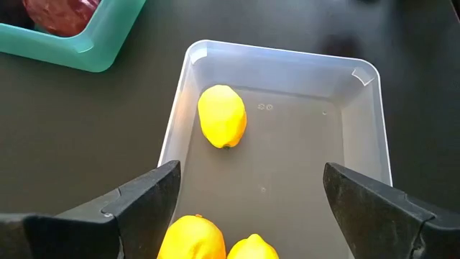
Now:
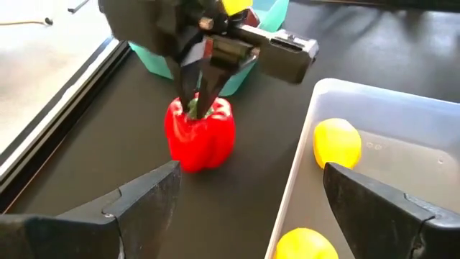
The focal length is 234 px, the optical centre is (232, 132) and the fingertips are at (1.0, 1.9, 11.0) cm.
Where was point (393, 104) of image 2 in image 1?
[276, 62]
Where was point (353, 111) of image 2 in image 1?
[237, 73]
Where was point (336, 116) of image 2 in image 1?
[218, 83]
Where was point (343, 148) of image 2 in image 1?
[224, 121]
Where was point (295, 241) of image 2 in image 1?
[176, 234]
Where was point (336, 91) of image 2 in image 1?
[216, 54]
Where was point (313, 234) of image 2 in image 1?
[197, 221]
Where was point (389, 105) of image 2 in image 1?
[273, 63]
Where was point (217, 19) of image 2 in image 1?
out of view
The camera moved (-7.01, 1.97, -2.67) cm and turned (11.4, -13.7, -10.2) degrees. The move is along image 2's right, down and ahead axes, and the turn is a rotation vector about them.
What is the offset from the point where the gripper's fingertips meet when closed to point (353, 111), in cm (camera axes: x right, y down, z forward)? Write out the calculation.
Match in image 1: (237, 73)
Lens distortion: small
Without the rotation = (237, 73) rotated by (-11.4, 13.7, 10.2) degrees = (300, 126)
Shift in x = 300 - 353 = -53 px
Pixels from centre = 300 - 232 = 68 px
Depth = (focal length * move right - pixels from centre * move ahead) / shift = (234 * (-7.01) - 68 * (-2.67)) / (-53) = (-1640.34 - (-181.56)) / (-53) = -1458.78 / (-53) = 27.5 cm
Right of the camera ~ 14.5 cm
Down from the camera ~ -2.4 cm
From the fingertips = (right, down, depth) - fingertips = (14.5, -2.4, 27.5) - (1.0, 1.9, 11.0) = (13.5, -4.3, 16.5) cm
Between the fingers? no
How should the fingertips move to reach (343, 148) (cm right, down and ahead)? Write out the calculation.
Match in image 1: (224, 121)
Lens distortion: small
Without the rotation = (224, 121) rotated by (-11.4, 13.7, 10.2) degrees = (279, 172)
Shift in x = 279 - 343 = -64 px
Pixels from centre = 279 - 232 = 47 px
Depth = (focal length * move right - pixels from centre * move ahead) / shift = (234 * (-7.01) - 47 * (-2.67)) / (-64) = (-1640.34 - (-125.49)) / (-64) = -1514.85 / (-64) = 23.7 cm
Right of the camera = (x - centre x) * depth / focal length = (343 - 232) * 23.7 / 234 = 11.2 cm
Down from the camera = (y - centre y) * depth / focal length = (148 - 132) * 23.7 / 234 = 1.6 cm
From the fingertips = (right, down, depth) - fingertips = (11.2, 1.6, 23.7) - (1.0, 1.9, 11.0) = (10.2, -0.3, 12.7) cm
Between the fingers? no
